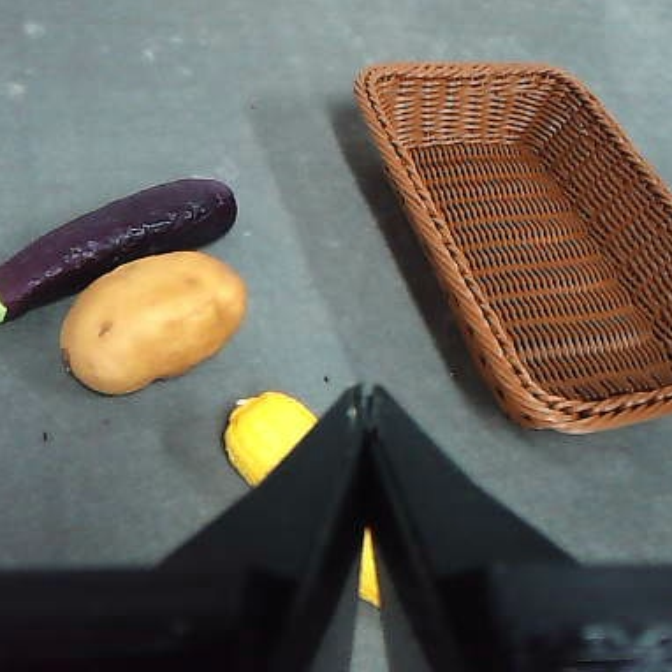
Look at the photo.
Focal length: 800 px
(1) To slide the potato away from the yellow corn cob, which way should I push it, left or right, from the camera's view?
Solution: Left.
(2) From the camera's spot, on which side of the yellow corn cob should I tell someone to look for the potato, right or left?
Solution: Left.
(3) Suppose the gripper picks items starting from the bottom of the frame and working up. Which of the potato or the purple eggplant does it pick second?
Solution: The purple eggplant.
